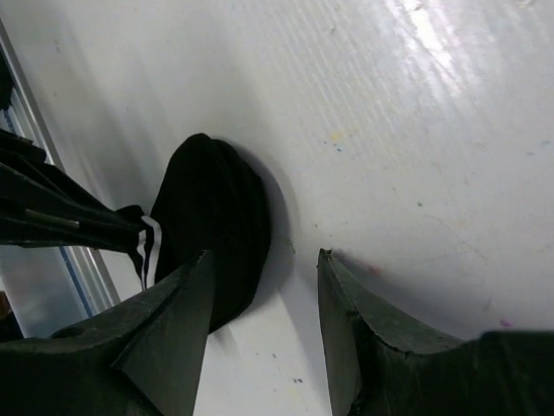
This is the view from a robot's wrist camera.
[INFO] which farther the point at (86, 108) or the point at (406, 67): The point at (86, 108)
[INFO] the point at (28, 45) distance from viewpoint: 0.31 meters
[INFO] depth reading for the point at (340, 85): 0.12 meters
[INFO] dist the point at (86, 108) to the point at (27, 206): 0.10 meters
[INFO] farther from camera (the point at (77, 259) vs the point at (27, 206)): The point at (77, 259)
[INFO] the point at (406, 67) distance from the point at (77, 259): 0.35 meters
